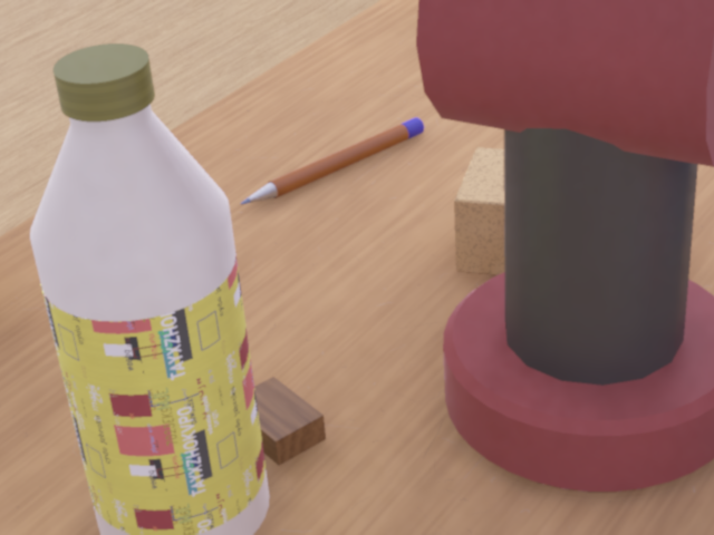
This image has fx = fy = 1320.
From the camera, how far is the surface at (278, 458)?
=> 52.4 centimeters.
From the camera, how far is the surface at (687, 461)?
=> 49.7 centimeters.
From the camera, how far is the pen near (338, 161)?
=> 72.2 centimeters.
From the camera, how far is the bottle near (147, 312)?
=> 42.1 centimeters.
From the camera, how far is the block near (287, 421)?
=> 52.8 centimeters.
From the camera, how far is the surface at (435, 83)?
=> 45.3 centimeters.
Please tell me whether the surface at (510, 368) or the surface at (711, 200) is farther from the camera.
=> The surface at (711, 200).
